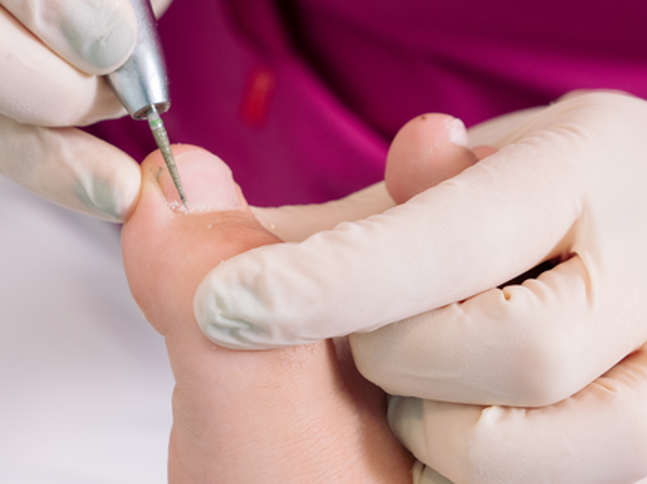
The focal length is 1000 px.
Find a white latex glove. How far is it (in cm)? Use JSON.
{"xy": [526, 352], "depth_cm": 23.8}
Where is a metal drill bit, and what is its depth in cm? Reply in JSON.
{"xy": [166, 149], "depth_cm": 25.0}
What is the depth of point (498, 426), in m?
0.24
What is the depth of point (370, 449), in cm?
25.6
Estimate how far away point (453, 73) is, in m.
0.37
